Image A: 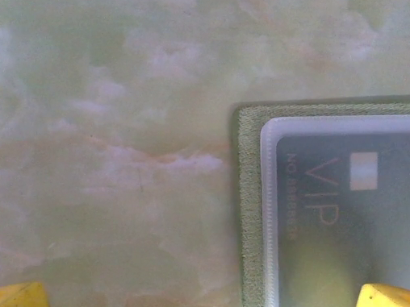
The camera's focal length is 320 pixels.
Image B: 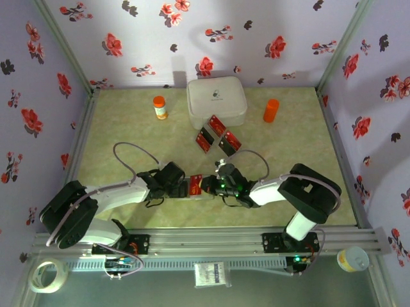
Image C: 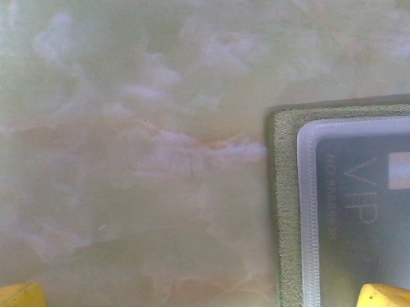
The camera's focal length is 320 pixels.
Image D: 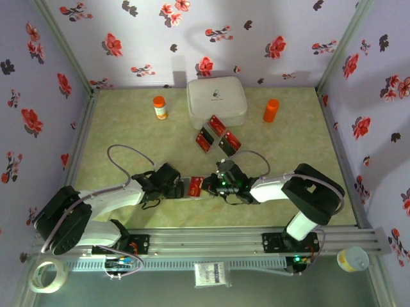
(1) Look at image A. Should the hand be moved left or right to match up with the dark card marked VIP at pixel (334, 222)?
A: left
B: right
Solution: B
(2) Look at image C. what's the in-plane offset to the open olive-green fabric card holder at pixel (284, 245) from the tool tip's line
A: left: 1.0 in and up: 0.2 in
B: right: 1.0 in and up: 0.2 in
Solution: B
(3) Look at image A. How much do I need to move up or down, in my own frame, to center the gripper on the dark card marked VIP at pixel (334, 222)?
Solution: up: 0.5 in
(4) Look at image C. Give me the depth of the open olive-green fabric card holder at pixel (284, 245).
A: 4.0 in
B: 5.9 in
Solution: A
